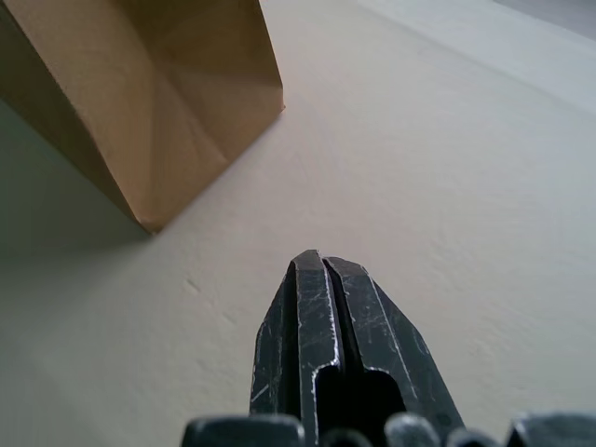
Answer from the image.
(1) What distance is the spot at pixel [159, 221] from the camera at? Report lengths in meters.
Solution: Around 0.177 meters.
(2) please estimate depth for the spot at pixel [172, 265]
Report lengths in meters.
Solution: Around 0.164 meters.
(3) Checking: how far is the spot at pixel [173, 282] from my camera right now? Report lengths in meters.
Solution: Around 0.160 meters.
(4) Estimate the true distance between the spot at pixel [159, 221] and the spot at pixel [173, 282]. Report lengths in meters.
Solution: Around 0.034 meters.
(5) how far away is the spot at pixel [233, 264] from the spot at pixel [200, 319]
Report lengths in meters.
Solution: Around 0.027 meters.
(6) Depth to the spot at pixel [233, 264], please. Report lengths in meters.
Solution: Around 0.164 meters.
